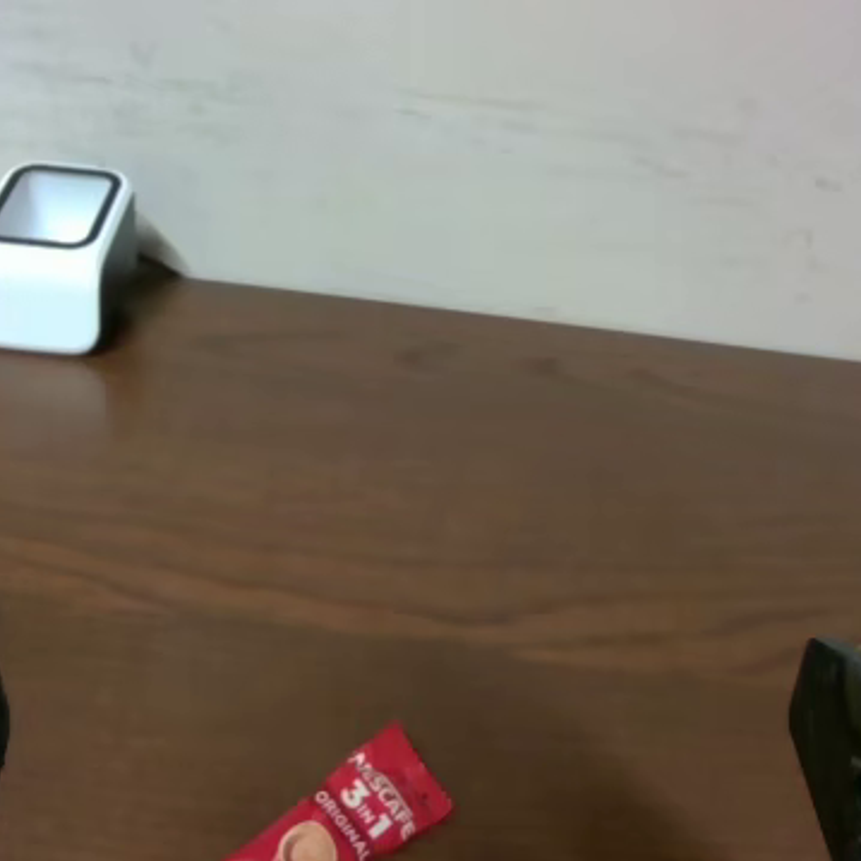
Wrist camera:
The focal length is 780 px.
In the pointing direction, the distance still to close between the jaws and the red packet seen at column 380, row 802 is 107 mm.
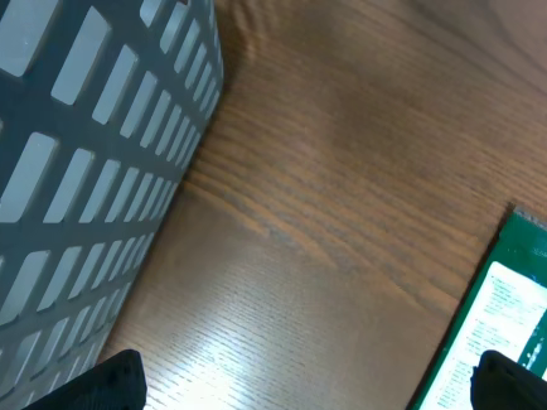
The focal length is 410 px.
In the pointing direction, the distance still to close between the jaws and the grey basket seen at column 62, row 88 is 44 mm.
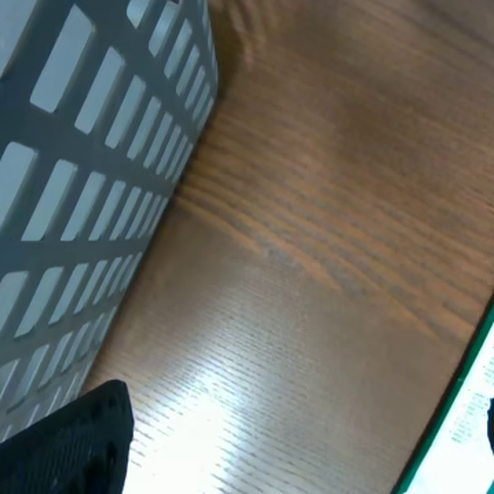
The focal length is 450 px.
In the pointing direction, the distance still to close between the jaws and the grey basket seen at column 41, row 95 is 44 mm.
